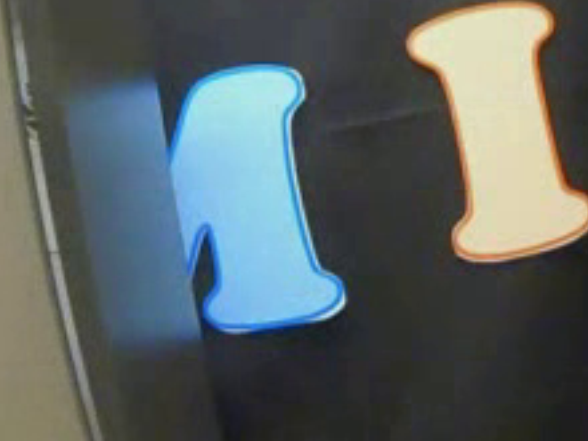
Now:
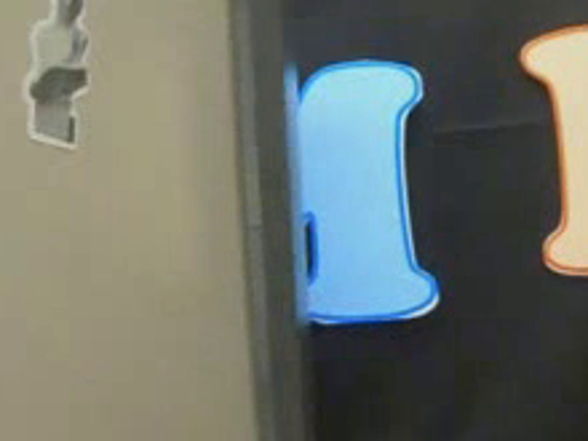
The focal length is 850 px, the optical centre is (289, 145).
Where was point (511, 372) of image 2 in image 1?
[433, 367]
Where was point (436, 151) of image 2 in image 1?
[328, 149]
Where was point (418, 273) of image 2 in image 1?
[322, 275]
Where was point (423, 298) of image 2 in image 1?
[331, 298]
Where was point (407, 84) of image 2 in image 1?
[289, 85]
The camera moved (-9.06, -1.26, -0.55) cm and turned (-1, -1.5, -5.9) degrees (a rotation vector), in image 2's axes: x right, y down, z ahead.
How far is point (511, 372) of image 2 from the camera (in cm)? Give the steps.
In image 1: (433, 367)
Lens distortion: too large to triangulate
Estimated depth ≈ 87.8 cm
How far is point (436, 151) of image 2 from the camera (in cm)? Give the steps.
In image 1: (328, 149)
Lens distortion: small
Without the rotation = (328, 149) rotated by (1, 1.5, 5.9) degrees = (350, 139)
Disparity in x = 350 - 436 = -86 px
Pixels from centre = 350 - 289 = 61 px
Depth = (focal length × move right - pixels from centre × move ahead) / disparity = (850 × (-9.06) - 61 × (-0.55)) / (-86) = (-7701 - (-33.55)) / (-86) = -7667.45 / (-86) = 89.2 cm
